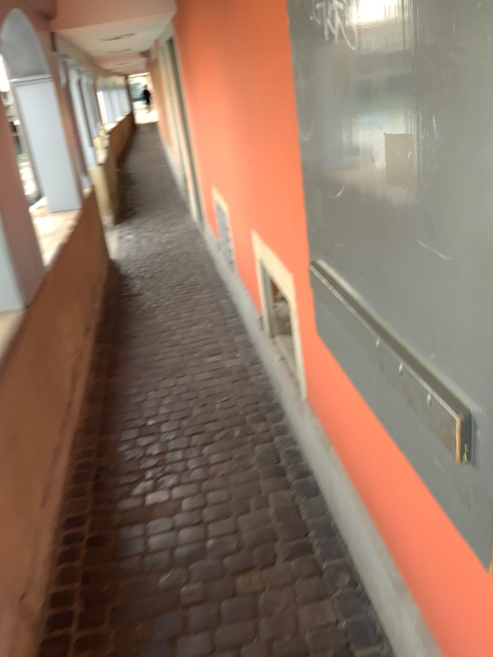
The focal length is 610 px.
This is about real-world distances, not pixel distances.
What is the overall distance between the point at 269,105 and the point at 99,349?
7.35 ft

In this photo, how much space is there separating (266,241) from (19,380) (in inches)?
46.7

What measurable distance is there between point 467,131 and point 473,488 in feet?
1.52

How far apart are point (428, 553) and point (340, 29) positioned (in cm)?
103

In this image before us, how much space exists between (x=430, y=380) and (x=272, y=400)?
2117 millimetres

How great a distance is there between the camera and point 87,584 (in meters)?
2.04

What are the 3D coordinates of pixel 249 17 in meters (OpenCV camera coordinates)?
(0.01, -1.10, 2.14)

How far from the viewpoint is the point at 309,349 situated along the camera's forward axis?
2205mm

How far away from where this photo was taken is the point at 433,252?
80 cm

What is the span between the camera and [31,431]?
212cm

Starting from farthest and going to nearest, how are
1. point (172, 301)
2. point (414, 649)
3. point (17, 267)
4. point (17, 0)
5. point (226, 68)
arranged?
point (172, 301) > point (17, 0) > point (226, 68) > point (17, 267) > point (414, 649)

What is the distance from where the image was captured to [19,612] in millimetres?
1699

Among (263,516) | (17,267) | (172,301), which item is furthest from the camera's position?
(172,301)

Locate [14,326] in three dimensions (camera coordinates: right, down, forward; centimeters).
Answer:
(-88, -1, 231)

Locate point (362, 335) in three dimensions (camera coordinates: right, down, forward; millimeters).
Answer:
(214, 12, 1120)

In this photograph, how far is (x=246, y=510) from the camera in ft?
7.40

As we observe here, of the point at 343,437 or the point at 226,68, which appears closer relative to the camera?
the point at 343,437

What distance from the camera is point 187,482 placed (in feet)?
8.08

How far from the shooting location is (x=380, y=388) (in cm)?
106

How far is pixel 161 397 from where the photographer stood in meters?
3.18

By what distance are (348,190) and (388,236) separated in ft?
0.66

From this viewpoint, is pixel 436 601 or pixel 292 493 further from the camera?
pixel 292 493

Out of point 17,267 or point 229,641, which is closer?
point 229,641
